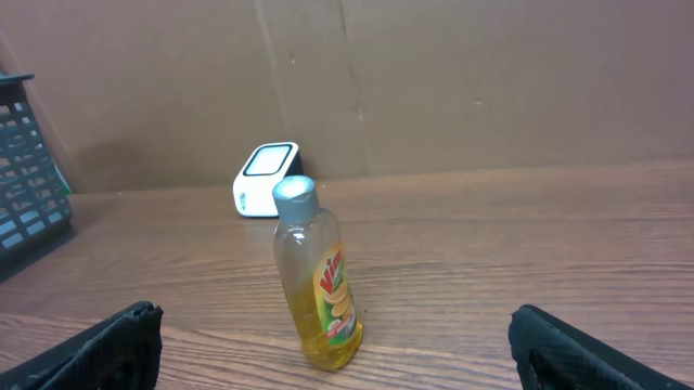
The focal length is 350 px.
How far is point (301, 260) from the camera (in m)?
0.255
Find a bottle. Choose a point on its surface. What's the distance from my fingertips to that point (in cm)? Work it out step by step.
Where the fingertips would meet: pixel (343, 322), depth ≈ 9.5 cm
Bottle: pixel (309, 254), depth ≈ 25.4 cm
Forward = object depth - fingertip depth = 25.4 - 9.5 = 15.9 cm
Right of the fingertips ≈ -2.5 cm
Down from the fingertips ≈ 0.9 cm
Distance = √(forward² + right² + down²) = √(15.9² + (-2.5)² + 0.9²) = 16.1 cm
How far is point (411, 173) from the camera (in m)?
0.629
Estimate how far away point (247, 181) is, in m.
0.562
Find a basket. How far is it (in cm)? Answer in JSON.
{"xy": [35, 206], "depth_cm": 57.0}
